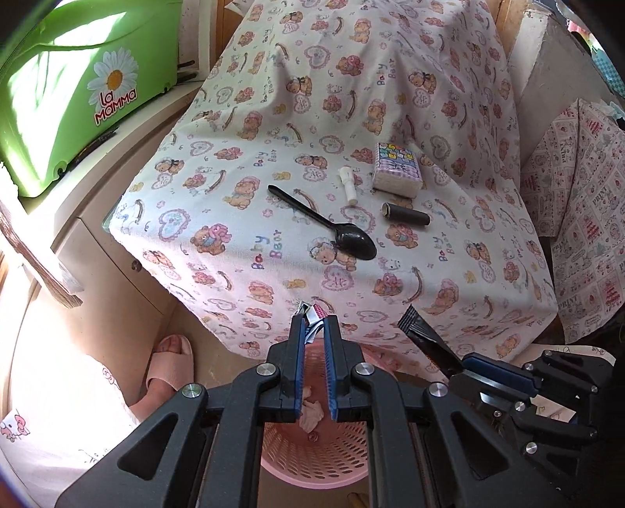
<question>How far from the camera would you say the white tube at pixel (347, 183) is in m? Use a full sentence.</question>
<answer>From the viewpoint of this photo, the white tube at pixel (347, 183) is 0.231 metres away.</answer>
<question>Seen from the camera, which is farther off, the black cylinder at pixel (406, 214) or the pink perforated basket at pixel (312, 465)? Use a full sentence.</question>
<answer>Of the black cylinder at pixel (406, 214) and the pink perforated basket at pixel (312, 465), the more remote from the camera is the pink perforated basket.</answer>
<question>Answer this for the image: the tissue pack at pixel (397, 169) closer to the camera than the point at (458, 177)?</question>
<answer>yes</answer>
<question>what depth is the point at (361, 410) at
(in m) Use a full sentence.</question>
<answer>Along the camera's viewing axis, the point at (361, 410) is 0.067 metres out.</answer>
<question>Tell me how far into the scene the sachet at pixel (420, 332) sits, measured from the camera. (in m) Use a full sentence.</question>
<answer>Looking through the camera, the sachet at pixel (420, 332) is about 0.125 metres away.</answer>
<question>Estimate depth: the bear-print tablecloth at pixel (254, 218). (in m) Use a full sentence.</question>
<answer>From the viewpoint of this photo, the bear-print tablecloth at pixel (254, 218) is 0.198 metres away.</answer>
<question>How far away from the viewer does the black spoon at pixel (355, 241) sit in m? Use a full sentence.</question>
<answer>In this image, the depth of the black spoon at pixel (355, 241) is roughly 0.191 metres.</answer>
